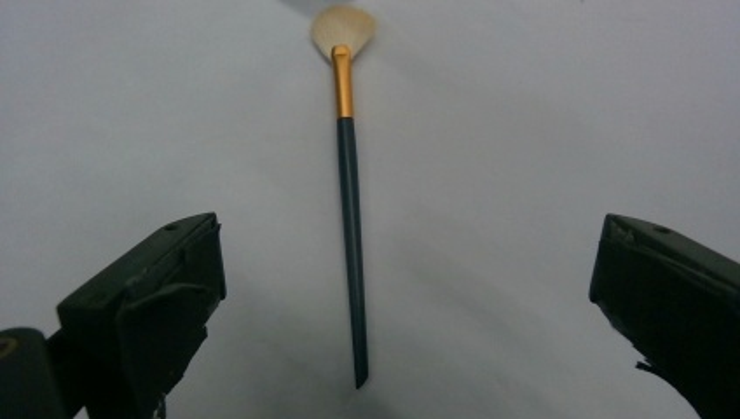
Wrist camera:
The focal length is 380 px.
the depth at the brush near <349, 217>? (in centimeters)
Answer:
I'd estimate 15.7 cm.
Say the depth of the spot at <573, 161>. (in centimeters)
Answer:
Depth: 16.3 cm.
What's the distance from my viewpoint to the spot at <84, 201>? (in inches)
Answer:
Its depth is about 6.5 in.
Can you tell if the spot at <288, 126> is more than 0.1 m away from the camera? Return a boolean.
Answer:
True
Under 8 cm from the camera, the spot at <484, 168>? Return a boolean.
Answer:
False
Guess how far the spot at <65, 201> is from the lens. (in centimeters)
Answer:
16.4 cm.
